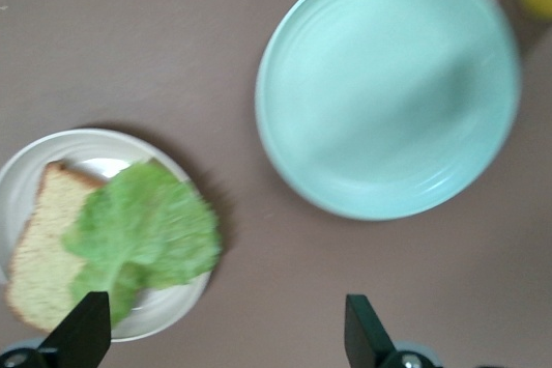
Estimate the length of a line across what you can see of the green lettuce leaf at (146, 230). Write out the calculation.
Physical span: about 11.4 cm
Edge pixels: (83, 267), (202, 199)
Span in the image = sqrt((202 - 83)^2 + (267 - 199)^2) = 137 px
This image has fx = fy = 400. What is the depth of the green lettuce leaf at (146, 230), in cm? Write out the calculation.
Distance = focal length * physical span / span in the image = 400 * 11.4 / 137 = 33.3 cm
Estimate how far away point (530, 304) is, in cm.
37.3
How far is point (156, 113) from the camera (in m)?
0.349
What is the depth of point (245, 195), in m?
0.361
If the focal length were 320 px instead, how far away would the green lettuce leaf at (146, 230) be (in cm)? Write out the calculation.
Distance = focal length * physical span / span in the image = 320 * 11.4 / 137 = 26.6 cm
